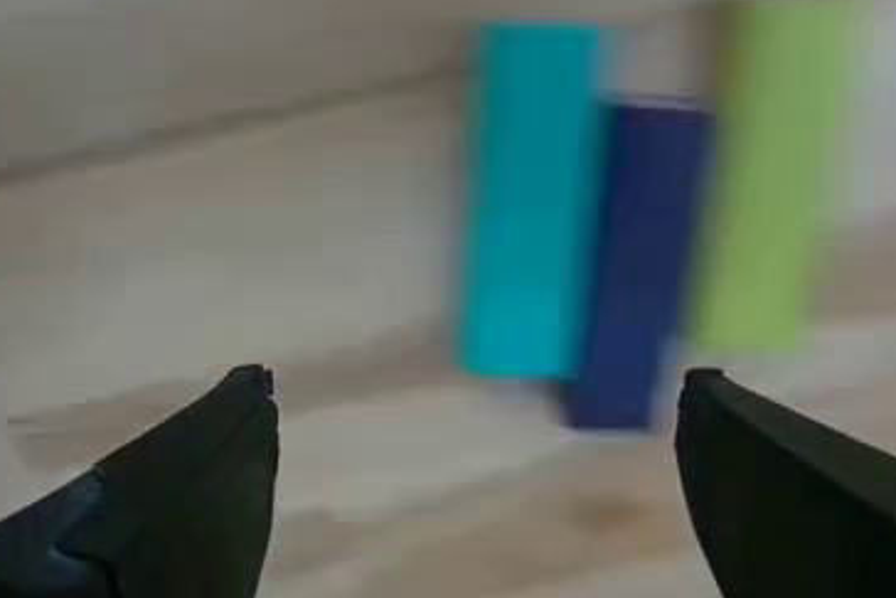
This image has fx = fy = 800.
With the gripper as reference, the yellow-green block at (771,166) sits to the right.
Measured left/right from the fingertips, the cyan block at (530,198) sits 0.6 inches to the right.
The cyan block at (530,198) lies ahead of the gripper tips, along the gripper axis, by 2.5 inches.
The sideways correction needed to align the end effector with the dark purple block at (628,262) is 1.4 inches to the right.
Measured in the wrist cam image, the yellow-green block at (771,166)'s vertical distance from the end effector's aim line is 0.7 inches up.
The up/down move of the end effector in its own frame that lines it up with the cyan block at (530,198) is 0.5 inches up.
